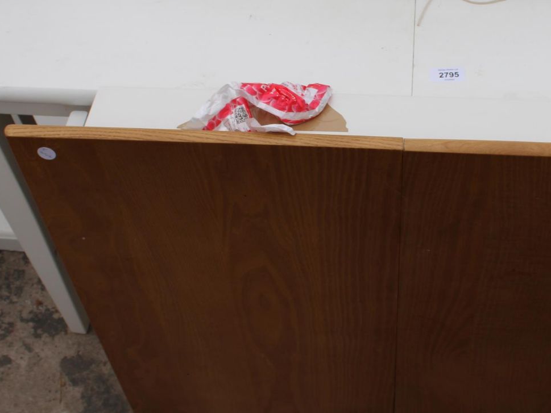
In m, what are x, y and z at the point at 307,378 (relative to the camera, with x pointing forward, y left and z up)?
(1.34, -0.05, -0.27)

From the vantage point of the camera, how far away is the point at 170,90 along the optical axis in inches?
44.3

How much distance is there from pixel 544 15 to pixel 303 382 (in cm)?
68

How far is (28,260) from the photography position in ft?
6.19

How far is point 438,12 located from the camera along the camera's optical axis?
47.6 inches

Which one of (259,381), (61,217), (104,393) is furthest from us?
(104,393)

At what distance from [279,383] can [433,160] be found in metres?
0.58

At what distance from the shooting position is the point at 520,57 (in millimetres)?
1147

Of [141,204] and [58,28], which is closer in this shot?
[141,204]

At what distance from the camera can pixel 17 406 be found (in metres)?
1.69

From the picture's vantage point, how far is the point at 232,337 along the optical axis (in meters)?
1.26

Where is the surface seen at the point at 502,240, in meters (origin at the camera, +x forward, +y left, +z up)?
(1.00, -0.28, -0.04)

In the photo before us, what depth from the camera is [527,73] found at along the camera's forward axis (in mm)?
1128

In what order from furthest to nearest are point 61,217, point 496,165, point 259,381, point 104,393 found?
point 104,393, point 259,381, point 61,217, point 496,165

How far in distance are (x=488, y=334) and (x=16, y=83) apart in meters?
0.75

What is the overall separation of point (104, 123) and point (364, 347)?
50 centimetres

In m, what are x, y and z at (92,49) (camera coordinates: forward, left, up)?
(1.22, 0.26, 0.23)

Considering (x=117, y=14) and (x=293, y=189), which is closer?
(x=293, y=189)

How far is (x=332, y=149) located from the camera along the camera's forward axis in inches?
36.1

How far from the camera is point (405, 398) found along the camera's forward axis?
135cm

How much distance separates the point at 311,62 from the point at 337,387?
0.52 metres

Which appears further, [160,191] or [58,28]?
[58,28]

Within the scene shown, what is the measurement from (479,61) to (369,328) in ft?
1.35
